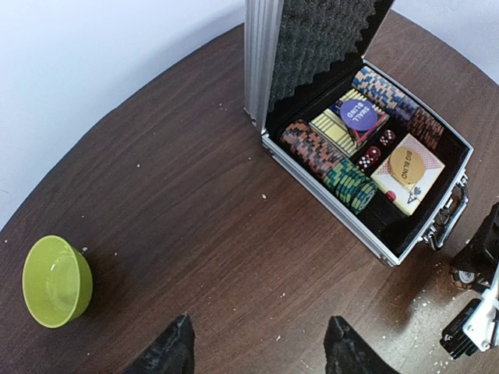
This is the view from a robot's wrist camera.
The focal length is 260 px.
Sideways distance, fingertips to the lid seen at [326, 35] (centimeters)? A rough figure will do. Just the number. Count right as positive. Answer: 7
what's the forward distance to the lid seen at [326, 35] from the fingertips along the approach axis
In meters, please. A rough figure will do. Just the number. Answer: 0.21
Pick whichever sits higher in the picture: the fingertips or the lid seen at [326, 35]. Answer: the lid seen at [326, 35]
